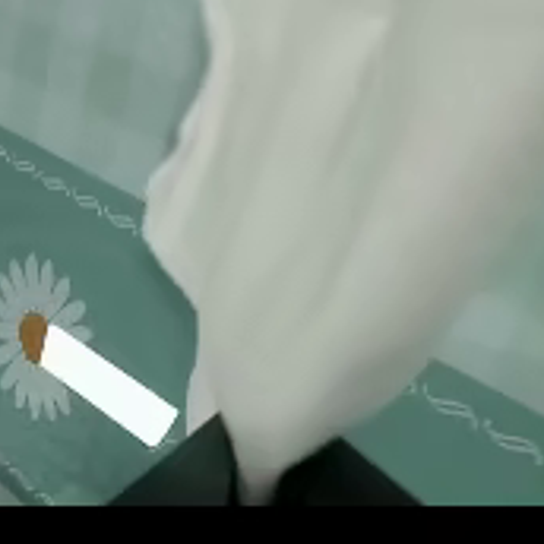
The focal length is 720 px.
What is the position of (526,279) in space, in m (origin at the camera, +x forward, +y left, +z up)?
(0.333, -0.116, -0.004)

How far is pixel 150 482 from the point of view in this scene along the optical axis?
140mm

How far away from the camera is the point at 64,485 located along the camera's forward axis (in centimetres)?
55.3

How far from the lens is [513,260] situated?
0.334 metres

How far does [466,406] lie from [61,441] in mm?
323

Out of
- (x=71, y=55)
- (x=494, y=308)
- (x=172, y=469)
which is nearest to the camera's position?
(x=172, y=469)

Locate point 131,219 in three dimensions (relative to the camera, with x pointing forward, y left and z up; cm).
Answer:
(46.5, 9.1, 3.4)

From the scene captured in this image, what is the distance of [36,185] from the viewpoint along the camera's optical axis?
51.4cm

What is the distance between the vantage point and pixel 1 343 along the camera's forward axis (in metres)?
0.562

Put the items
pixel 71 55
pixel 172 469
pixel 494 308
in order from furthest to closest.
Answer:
pixel 71 55, pixel 494 308, pixel 172 469

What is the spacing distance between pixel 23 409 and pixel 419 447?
32.8cm

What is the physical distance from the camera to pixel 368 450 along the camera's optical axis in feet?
1.272

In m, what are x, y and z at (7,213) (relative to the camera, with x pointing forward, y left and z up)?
(0.537, 0.197, 0.044)

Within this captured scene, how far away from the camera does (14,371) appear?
0.559m

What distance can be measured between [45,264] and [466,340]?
309 millimetres

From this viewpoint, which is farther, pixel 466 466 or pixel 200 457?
pixel 466 466

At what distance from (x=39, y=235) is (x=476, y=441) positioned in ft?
1.086

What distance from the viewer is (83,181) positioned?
0.485 m

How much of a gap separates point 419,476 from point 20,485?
34.6 centimetres

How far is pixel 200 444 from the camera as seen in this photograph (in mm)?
159

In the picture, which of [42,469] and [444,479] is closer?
[444,479]

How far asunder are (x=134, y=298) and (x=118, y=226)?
4.9cm

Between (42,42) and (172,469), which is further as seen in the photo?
(42,42)
